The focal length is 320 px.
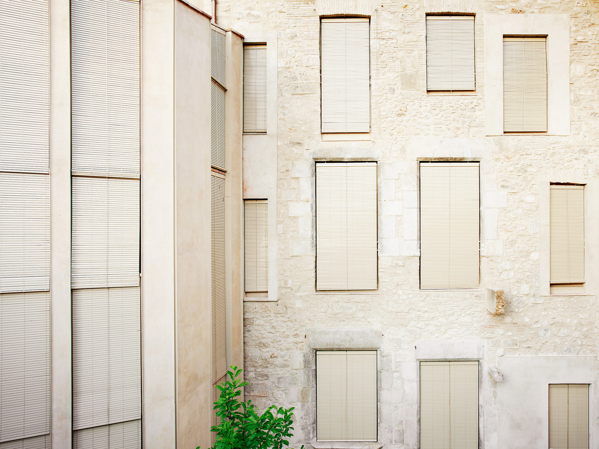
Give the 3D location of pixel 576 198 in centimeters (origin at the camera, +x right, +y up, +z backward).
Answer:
(497, 47, -573)

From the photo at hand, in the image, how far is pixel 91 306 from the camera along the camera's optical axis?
3.89 m

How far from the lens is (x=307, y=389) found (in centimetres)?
556

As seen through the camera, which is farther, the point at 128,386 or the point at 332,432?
the point at 332,432

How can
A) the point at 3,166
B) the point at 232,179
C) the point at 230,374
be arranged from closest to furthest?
the point at 230,374, the point at 3,166, the point at 232,179

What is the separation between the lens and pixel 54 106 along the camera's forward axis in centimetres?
378

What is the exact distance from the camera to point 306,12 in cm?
563

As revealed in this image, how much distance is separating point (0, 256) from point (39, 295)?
611 millimetres

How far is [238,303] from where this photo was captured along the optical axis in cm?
552

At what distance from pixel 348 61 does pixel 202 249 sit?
4.15 meters

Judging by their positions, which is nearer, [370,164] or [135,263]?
[135,263]

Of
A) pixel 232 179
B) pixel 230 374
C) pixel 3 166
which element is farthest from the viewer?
pixel 232 179

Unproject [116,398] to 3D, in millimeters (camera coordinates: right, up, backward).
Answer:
(-2286, -2178, -3956)

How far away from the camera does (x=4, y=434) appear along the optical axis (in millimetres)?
3609

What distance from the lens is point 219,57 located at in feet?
17.2

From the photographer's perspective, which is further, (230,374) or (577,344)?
(577,344)

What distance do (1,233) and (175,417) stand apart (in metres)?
3.03

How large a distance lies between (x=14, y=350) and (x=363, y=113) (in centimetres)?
597

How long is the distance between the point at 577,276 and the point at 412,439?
412 cm

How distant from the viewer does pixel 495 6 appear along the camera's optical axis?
5631 mm

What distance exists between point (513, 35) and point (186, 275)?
6.84 metres

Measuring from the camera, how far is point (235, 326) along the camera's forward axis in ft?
17.8

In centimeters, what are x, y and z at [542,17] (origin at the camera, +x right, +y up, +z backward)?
(428, 366, -563)
